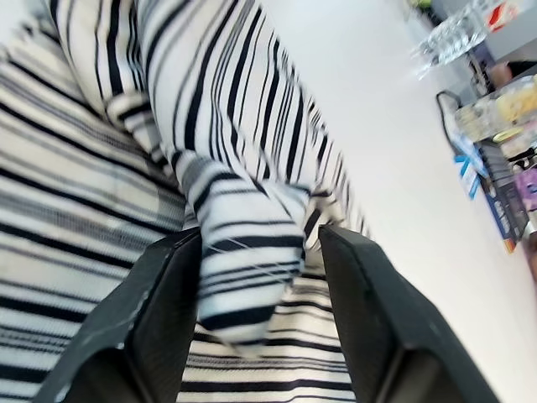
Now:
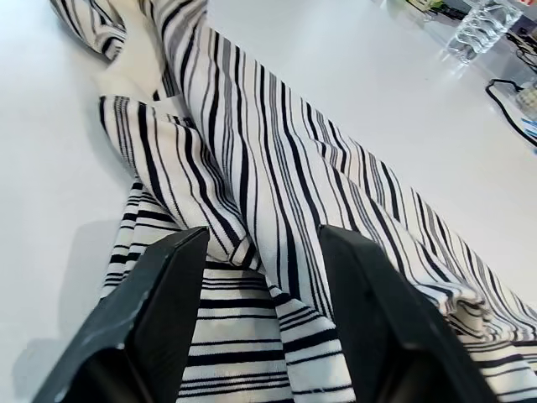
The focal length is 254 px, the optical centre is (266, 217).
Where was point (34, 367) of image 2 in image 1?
out of view
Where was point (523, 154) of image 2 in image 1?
[444, 159]
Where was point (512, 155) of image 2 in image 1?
[434, 157]
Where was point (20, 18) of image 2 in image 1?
out of view
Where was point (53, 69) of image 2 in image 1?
out of view
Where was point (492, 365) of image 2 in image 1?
hidden
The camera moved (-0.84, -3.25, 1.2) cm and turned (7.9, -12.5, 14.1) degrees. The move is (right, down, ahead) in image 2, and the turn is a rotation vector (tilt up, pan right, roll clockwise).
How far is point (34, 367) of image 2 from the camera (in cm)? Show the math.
Match in image 1: out of view, so can't triangulate
Depth ≈ 8.9 cm
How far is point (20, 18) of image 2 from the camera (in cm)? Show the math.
Match in image 1: out of view, so can't triangulate
Depth ≈ 17.9 cm
